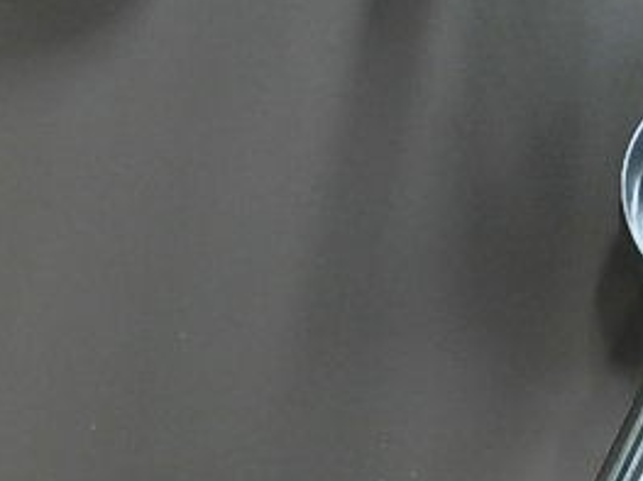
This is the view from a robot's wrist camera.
straight-line distance the surface at <534, 365> to the surface at <28, 32> = 9 inches
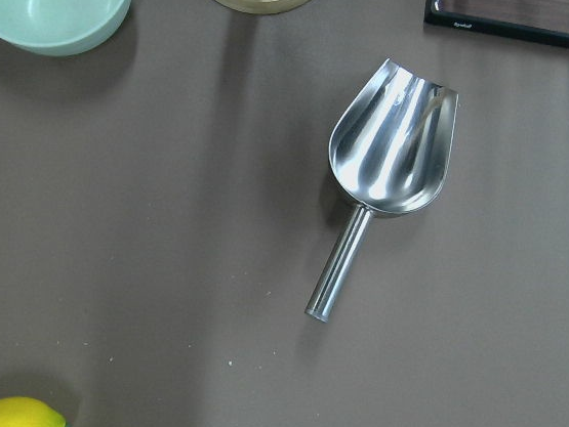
straight-line distance the surface at <152, 340> to the surface at <254, 108> = 9 inches
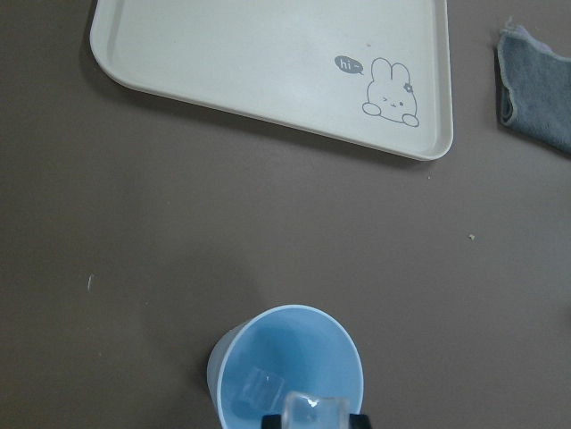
straight-line distance the surface at <481, 26> to the surface at <156, 341> = 18 inches
